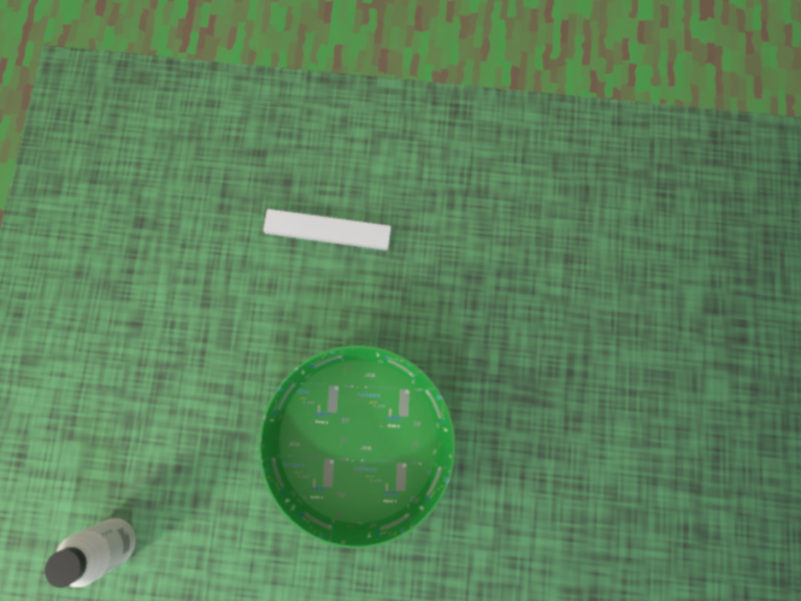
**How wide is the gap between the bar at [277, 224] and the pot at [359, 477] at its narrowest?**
11.9 cm.

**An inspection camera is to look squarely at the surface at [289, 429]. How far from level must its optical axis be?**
90°.

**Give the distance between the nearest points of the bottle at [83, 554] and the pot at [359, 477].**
15.3 cm.

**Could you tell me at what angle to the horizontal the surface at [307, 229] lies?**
1°.

